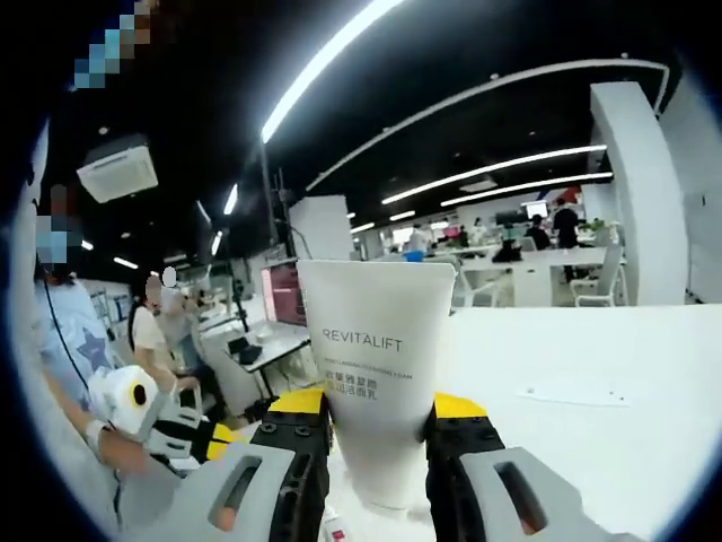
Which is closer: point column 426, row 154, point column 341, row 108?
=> point column 341, row 108
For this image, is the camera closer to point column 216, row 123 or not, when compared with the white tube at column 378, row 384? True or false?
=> false
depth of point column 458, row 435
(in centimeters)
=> approx. 6.8 cm
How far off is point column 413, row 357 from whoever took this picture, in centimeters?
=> approx. 7.5 cm
